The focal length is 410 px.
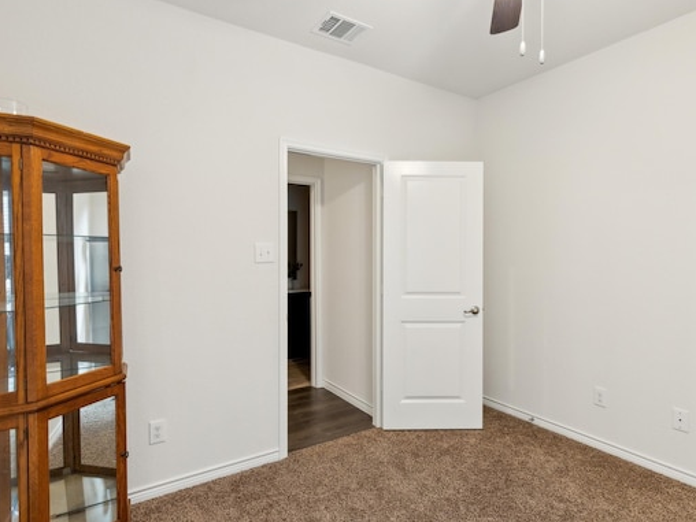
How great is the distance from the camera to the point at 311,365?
4.14m

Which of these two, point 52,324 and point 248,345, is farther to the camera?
point 248,345

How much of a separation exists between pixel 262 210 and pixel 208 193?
0.33 metres

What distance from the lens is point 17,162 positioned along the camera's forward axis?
152cm

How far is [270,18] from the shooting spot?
2.36m

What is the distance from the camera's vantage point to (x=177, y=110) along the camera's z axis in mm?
2293

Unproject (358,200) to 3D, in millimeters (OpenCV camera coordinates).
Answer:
(97, -523, 3495)

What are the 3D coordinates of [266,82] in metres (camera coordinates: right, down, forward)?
(-0.51, -1.12, 2.56)

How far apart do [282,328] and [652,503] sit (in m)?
2.27

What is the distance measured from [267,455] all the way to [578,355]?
7.27 feet

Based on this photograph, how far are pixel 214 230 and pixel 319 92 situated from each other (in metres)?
1.18

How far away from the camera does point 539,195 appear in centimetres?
303

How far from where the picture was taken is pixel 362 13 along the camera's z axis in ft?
7.39

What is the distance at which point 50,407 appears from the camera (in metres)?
1.60

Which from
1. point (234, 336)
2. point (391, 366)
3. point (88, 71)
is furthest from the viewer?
point (391, 366)

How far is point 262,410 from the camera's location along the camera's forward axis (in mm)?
2608

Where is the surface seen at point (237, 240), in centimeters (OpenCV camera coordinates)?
(-66, -13, 249)

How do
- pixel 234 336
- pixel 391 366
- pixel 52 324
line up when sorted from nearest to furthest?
pixel 52 324, pixel 234 336, pixel 391 366

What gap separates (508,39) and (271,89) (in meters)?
1.54

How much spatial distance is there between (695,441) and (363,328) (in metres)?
2.28

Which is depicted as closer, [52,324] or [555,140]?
[52,324]

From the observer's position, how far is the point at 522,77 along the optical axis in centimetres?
306
